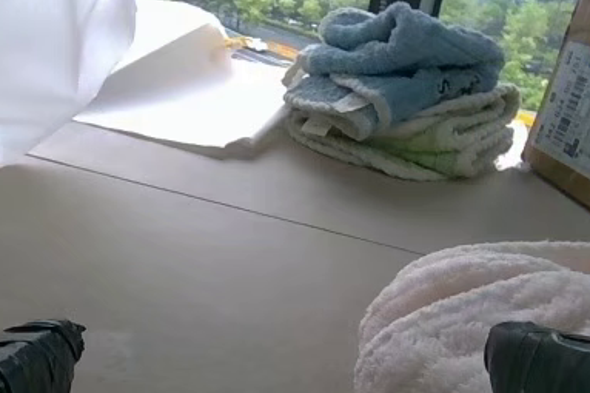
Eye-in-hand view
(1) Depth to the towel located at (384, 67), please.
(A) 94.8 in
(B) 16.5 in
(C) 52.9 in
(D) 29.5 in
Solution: (B)
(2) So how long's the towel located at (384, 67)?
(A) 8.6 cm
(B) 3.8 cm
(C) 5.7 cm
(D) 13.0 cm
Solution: (D)
